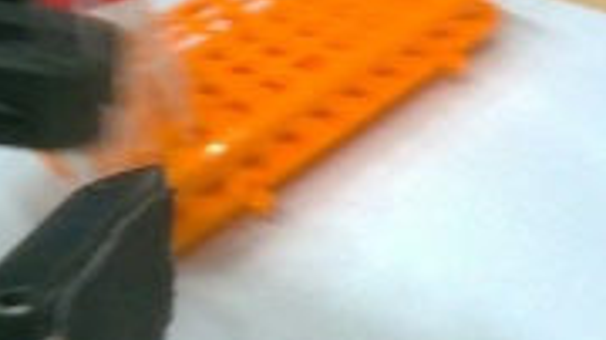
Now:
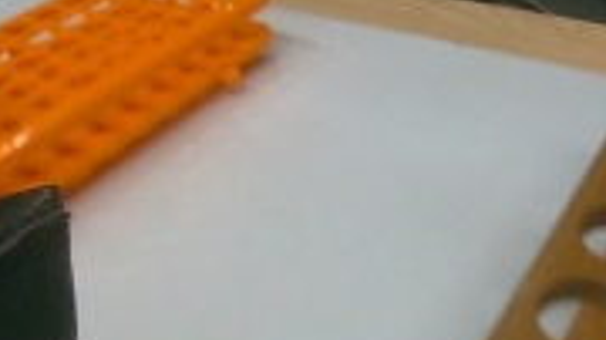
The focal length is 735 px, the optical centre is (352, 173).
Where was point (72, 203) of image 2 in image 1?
[284, 196]
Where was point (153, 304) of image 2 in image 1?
[379, 326]
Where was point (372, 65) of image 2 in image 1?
out of view
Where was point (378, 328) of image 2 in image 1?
out of view
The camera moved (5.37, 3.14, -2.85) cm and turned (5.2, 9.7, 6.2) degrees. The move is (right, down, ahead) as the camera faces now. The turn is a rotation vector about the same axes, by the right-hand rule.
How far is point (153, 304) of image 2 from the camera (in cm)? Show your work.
In image 1: (379, 326)
Lens distortion: small
Corrected for the turn = (379, 326) rotated by (-5.2, -9.7, -6.2) degrees = (274, 401)
Disparity in x = 274 - 153 = 121 px
Pixels from centre = 274 - 352 = -78 px
Depth = (focal length * move right - pixels from centre * move ahead) / disparity = (735 * 5.37 - (-78) * (-2.85)) / 121 = (3946.95 - 222.3) / 121 = 3724.65 / 121 = 30.8 cm
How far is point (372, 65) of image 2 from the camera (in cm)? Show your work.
In image 1: out of view, so can't triangulate
Depth by eye ≈ 44.6 cm
